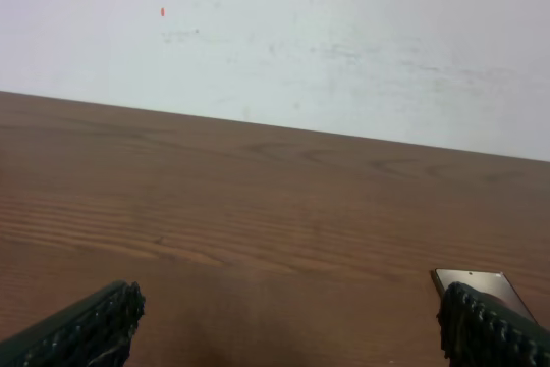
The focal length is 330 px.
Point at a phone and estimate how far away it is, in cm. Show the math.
Position in the image: (491, 283)
Endpoints: (432, 272), (520, 298)
Size in pixels = √((520 − 432)² + (298 − 272)²) = 92 px
True size ≈ 8.9 cm
Distance = focal length × true size ÷ size in pixels = 330 × 8.9 ÷ 92 = 31.9 cm
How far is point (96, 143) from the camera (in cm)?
47.7
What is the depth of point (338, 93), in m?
0.590
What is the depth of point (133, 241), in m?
0.327
